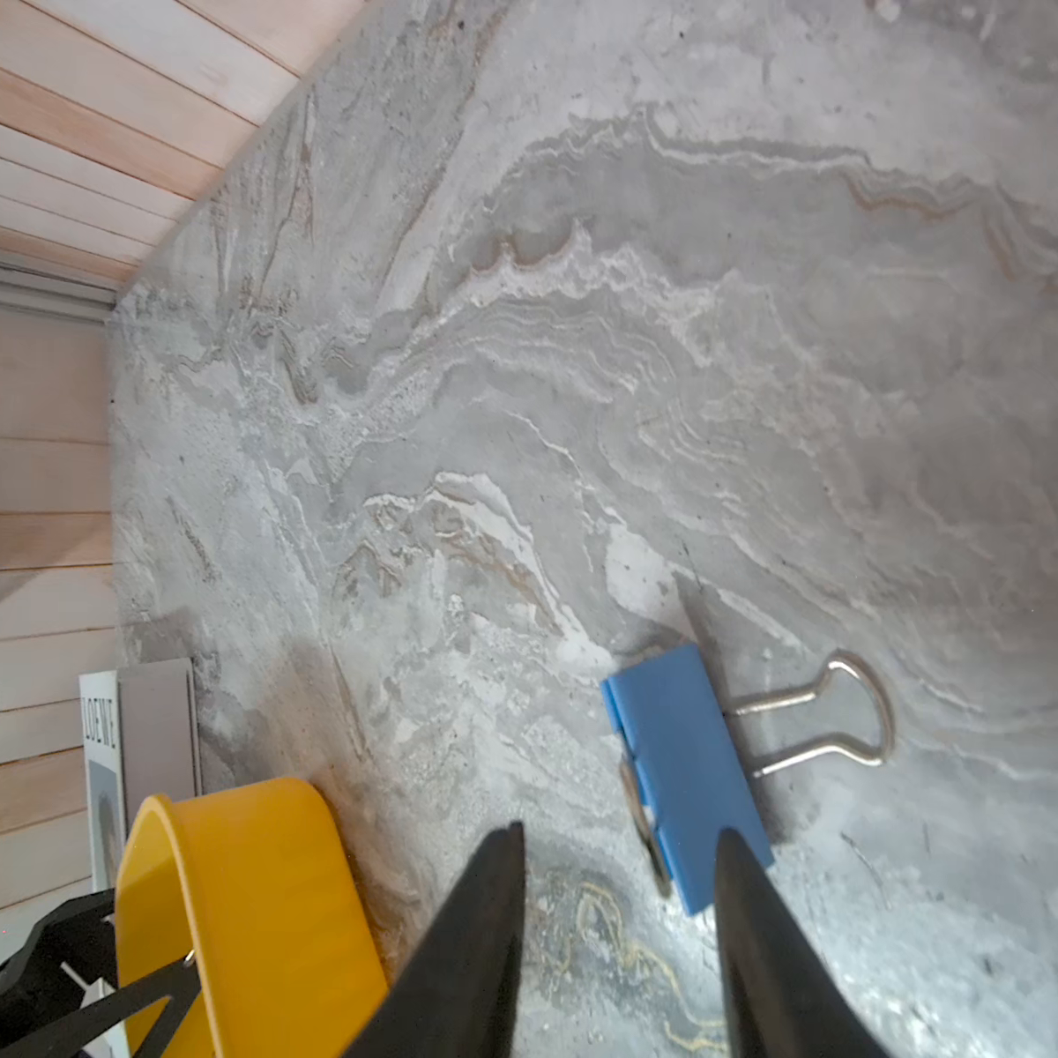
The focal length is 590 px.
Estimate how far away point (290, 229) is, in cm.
30.7
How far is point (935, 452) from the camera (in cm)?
11.6
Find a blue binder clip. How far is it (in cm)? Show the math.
Position in the image: (683, 777)
Edges: (629, 804), (886, 698)
Span in the image = sqrt((886 - 629)**2 + (804 - 698)**2) = 278 px
True span ~ 6.1 cm
Distance = focal length * true span / span in the image = 590 * 6.1 / 278 = 12.9 cm
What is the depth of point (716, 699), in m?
0.15
